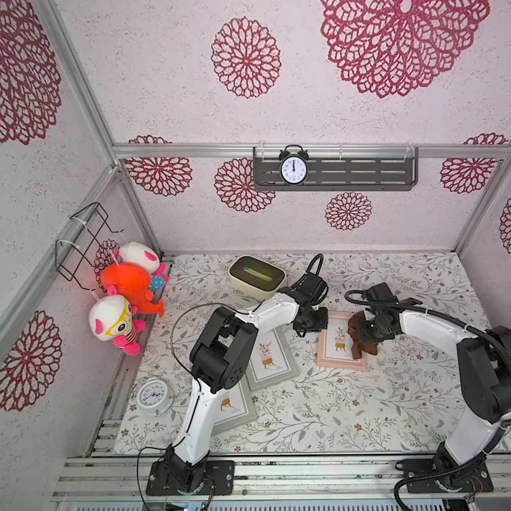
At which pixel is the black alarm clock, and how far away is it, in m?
(294, 159), 0.906 m
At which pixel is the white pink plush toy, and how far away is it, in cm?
(139, 254), 95.8 cm
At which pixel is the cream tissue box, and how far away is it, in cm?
(249, 277), 107.9 cm
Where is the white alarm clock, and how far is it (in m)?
(155, 396), 0.846 m
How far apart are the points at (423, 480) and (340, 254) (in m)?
0.778
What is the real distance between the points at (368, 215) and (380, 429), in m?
0.716
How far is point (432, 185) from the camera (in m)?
1.065
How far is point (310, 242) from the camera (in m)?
1.260
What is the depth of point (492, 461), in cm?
78.8
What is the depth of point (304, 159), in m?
0.908
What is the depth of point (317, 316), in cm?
91.0
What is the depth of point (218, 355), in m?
0.574
